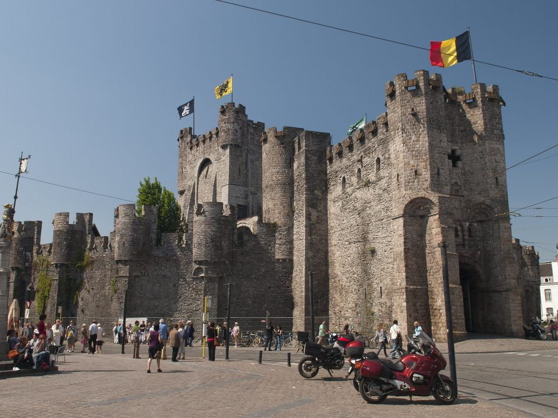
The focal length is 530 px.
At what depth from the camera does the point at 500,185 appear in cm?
2740

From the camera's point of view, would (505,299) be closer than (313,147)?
Yes

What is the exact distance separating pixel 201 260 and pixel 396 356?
1642 centimetres

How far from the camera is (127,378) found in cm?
1401

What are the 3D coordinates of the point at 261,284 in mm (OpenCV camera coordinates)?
(-1171, 4948, 34781)

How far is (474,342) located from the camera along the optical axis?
920 inches

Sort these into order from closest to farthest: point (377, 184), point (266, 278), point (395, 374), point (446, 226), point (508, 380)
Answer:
point (395, 374), point (508, 380), point (446, 226), point (377, 184), point (266, 278)

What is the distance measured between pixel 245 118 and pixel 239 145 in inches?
105

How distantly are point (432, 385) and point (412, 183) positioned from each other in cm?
1687

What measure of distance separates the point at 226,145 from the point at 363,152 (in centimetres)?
1782

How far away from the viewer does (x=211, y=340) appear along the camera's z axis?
780 inches

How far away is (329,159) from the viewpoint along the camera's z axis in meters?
35.4

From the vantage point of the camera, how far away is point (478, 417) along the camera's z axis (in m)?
8.66

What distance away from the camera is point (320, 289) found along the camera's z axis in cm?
3397

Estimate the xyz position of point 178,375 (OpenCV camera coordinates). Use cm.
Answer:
(-282, 465, 1480)

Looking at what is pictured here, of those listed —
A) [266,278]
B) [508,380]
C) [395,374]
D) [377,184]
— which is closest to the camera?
[395,374]

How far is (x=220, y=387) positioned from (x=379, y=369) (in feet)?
12.8

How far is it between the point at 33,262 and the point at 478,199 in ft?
108

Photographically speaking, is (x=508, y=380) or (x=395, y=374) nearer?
(x=395, y=374)

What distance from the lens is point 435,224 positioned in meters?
24.9

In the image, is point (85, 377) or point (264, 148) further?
point (264, 148)

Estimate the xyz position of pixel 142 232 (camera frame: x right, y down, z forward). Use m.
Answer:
(-8.88, 1.50, 34.43)

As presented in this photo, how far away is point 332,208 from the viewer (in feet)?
112
